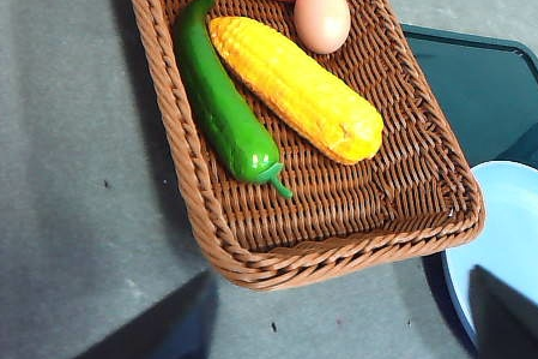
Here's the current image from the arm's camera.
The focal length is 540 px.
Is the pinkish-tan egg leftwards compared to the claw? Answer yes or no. Yes
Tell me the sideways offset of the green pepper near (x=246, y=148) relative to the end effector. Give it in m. Left by 0.06 metres
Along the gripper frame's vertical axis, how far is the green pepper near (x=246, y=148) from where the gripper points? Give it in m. Down by 0.04 metres
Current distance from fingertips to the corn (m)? About 0.24 metres
